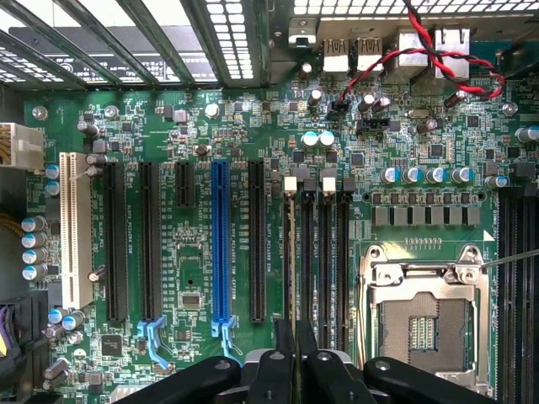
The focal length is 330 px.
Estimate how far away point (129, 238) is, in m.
0.193
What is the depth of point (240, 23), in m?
0.121
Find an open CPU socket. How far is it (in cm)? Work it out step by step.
Pixel: (425, 323)
Endpoints: (359, 320), (488, 319)
Apparent size = sqrt((488 - 359)^2 + (320 - 319)^2) = 129 px
Real size: about 7.6 cm
Depth = focal length * real size / apparent size = 330 * 7.6 / 129 = 19.4 cm
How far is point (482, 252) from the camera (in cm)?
19.2
